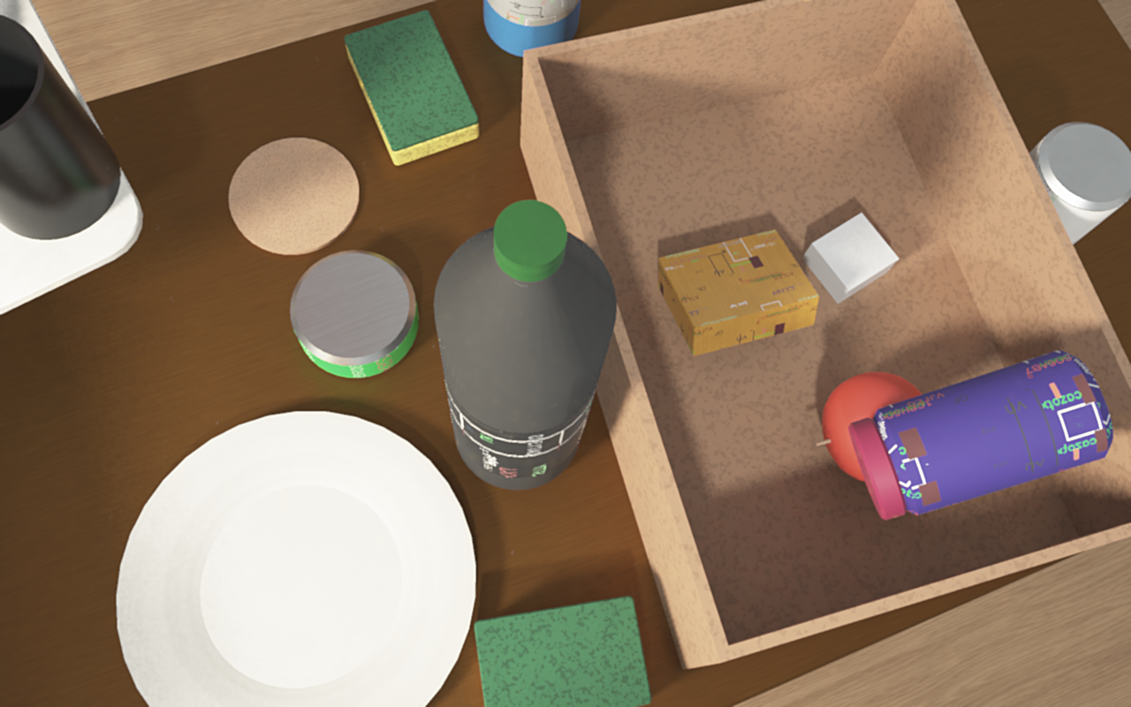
1. Tell me how much more distant the block seen at (849, 258) is than the bottle seen at (522, 344).
(A) 28.1 cm
(B) 42.5 cm
(C) 18.5 cm
(D) 12.2 cm
A
2. Tell me how much more distant the spot at pixel (1110, 552) is than the spot at pixel (440, 400).
(A) 111.8 cm
(B) 62.7 cm
B
3. Tell me how far into the scene the plate seen at (297, 572) sits, measured from the camera.
(A) 66.4 cm
(B) 112.5 cm
A
